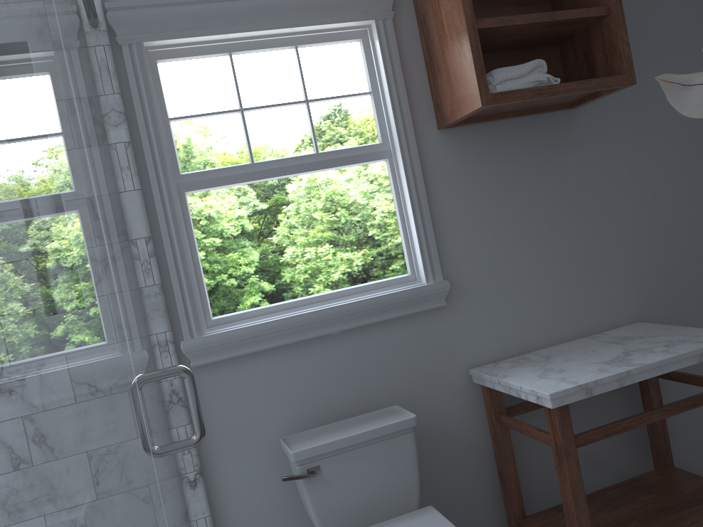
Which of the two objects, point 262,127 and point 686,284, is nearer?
point 686,284

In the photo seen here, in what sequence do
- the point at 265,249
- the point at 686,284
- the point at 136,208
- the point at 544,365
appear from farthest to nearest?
the point at 265,249 → the point at 686,284 → the point at 544,365 → the point at 136,208

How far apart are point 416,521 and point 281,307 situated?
868 mm

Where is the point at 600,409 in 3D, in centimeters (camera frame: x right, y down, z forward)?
(105, 62, 266)

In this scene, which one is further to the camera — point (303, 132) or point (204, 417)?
point (303, 132)

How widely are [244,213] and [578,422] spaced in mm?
12645

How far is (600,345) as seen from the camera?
243 cm

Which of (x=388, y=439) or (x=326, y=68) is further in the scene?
(x=326, y=68)

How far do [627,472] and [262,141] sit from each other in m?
13.3

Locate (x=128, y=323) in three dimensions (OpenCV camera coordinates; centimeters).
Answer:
(-43, 12, 121)

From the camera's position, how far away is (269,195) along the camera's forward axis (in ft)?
48.5

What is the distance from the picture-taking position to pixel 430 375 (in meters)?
2.44

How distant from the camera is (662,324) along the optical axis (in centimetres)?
257

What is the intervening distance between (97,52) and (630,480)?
259 cm

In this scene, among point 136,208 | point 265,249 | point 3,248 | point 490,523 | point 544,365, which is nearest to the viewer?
point 3,248

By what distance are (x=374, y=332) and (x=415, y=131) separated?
0.79 meters

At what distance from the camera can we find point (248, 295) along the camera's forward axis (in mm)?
14362

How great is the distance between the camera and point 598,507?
7.89 feet

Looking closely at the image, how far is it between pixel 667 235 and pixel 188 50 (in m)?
2.14

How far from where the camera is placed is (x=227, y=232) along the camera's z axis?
572 inches

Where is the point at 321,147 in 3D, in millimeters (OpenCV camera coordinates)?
(-724, -2774, 15097)

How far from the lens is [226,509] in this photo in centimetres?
221

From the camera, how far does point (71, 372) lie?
1507 millimetres
